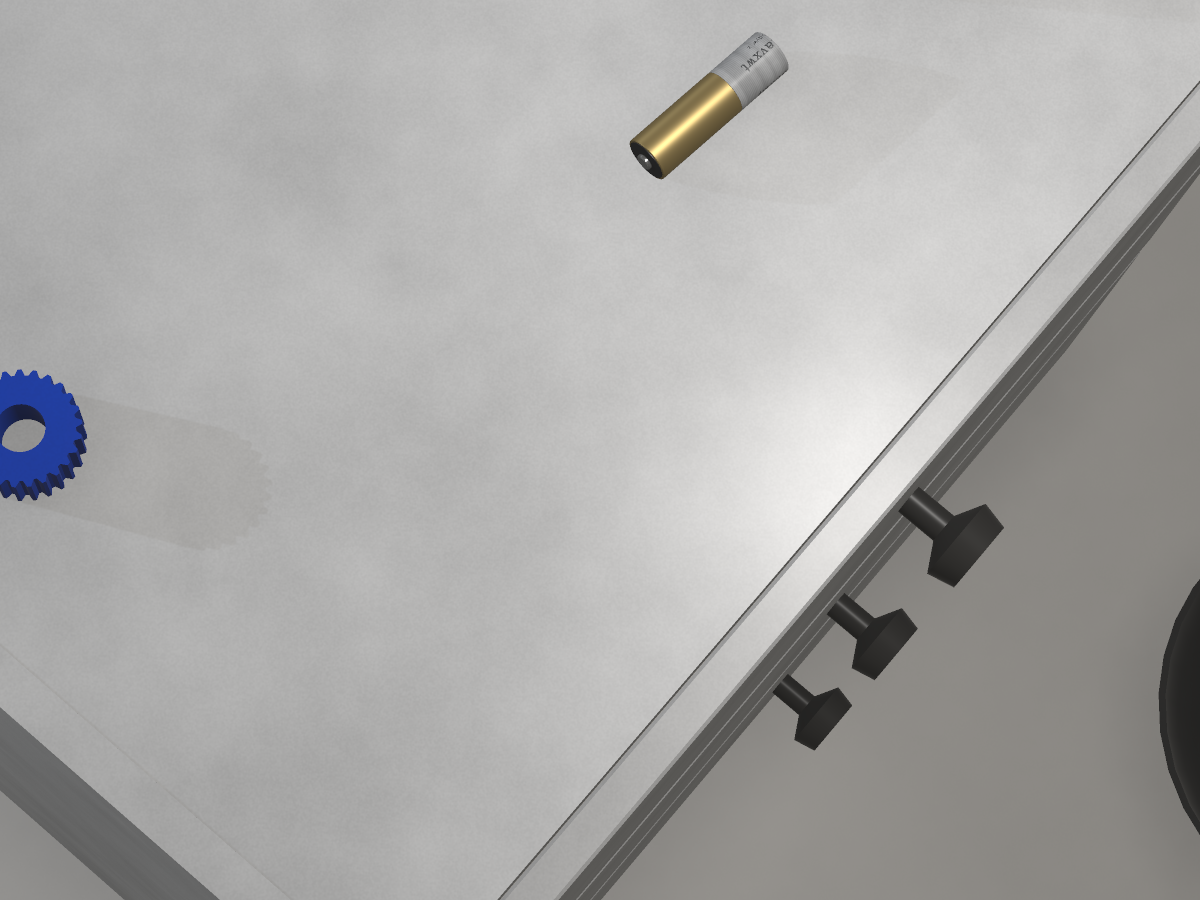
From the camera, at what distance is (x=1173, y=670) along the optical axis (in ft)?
4.27

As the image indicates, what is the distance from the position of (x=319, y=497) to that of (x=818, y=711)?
42.4cm

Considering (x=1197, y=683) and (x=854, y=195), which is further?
(x=1197, y=683)

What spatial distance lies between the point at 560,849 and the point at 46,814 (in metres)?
0.37

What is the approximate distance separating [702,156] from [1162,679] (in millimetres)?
492

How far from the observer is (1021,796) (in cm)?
132.2

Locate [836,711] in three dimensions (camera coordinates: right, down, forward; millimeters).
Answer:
(95, 105, 1229)

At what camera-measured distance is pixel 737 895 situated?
1303mm

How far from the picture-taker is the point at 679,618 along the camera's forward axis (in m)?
0.84

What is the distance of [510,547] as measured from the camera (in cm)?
84.7

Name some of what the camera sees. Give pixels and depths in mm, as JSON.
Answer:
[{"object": "gear", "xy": [55, 442], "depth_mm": 829}]

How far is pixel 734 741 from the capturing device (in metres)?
1.29

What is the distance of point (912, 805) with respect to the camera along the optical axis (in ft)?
4.32

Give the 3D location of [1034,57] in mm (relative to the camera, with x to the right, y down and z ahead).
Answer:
(127, -114, 895)

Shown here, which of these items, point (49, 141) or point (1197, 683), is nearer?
point (49, 141)

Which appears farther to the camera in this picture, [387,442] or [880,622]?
[880,622]

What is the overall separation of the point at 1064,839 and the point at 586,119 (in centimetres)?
55.0

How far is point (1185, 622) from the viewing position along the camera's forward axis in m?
1.30
